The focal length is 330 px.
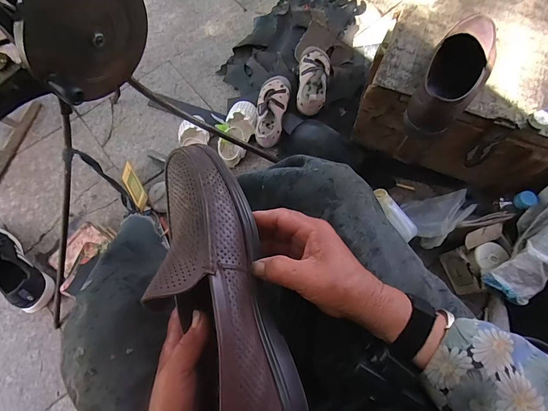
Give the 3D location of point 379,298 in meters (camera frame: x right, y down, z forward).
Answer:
(0.089, 0.078, 0.278)

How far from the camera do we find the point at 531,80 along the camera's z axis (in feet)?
2.003

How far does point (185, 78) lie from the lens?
931mm

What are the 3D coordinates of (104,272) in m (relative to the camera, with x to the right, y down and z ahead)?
(-0.190, 0.075, 0.370)

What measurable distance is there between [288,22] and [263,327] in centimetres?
87.8

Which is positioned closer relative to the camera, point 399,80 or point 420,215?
point 399,80

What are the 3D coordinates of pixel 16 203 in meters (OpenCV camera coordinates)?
(-0.658, -0.004, 0.842)

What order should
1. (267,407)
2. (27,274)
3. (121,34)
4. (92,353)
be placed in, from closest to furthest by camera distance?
(267,407) < (92,353) < (121,34) < (27,274)

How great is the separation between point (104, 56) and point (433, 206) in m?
0.684

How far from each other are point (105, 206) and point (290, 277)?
70.4 centimetres

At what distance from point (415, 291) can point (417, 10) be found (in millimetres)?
617

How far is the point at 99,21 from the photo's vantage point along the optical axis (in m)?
0.401

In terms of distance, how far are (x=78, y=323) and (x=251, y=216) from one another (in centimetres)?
20.6

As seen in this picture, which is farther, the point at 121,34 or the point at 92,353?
the point at 121,34

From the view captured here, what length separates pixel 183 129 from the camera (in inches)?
32.85

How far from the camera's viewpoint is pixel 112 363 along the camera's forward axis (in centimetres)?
30.8

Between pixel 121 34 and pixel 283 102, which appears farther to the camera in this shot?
pixel 283 102

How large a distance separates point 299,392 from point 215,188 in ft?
0.625

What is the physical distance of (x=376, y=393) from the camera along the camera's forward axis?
28.9 centimetres

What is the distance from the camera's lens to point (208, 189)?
0.297m

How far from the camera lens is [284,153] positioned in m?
0.851

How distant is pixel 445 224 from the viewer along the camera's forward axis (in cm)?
64.8

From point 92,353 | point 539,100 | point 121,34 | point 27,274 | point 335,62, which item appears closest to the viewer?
point 92,353
